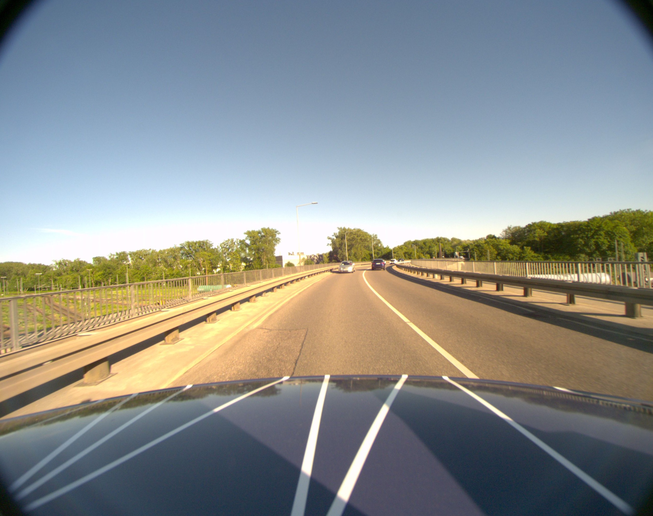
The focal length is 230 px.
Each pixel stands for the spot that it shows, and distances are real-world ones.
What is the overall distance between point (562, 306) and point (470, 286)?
15.9ft

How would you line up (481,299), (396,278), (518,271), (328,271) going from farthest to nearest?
1. (328,271)
2. (396,278)
3. (518,271)
4. (481,299)

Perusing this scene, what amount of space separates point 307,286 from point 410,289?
243 inches

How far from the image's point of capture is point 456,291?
1051 cm

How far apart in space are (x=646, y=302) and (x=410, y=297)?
18.9 ft

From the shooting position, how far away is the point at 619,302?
4.76 m

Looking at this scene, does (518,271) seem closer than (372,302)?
No

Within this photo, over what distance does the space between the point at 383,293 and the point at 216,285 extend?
25.7 feet

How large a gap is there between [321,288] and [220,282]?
5381mm

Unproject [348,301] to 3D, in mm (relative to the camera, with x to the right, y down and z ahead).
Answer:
(794, 1587, 8925)

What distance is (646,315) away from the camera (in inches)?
208

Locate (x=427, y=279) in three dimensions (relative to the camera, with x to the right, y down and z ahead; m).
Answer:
(6.91, 1.30, 15.82)

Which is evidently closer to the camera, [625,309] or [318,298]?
[625,309]

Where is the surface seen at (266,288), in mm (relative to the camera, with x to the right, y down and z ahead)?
(-2389, 1081, 8957)

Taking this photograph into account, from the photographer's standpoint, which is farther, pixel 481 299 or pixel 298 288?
pixel 298 288

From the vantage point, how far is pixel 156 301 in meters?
7.42

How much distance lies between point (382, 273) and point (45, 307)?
23.0 metres

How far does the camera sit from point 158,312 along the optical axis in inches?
290

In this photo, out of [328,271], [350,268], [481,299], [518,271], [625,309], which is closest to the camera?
[625,309]

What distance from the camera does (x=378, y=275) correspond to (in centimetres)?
2181

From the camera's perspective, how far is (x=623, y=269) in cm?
709

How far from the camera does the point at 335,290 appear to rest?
1217 centimetres

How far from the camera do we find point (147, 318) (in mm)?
7158
